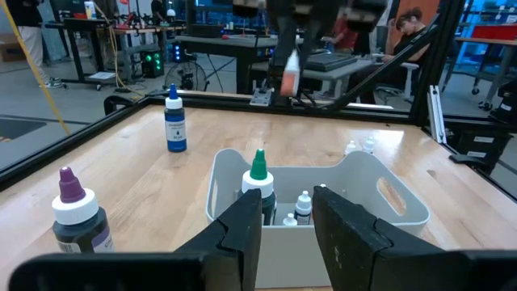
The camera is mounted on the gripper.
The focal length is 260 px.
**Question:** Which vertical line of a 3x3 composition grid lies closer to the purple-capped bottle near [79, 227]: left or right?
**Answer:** left

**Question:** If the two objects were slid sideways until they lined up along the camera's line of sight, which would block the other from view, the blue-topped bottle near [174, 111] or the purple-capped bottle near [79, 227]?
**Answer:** the purple-capped bottle

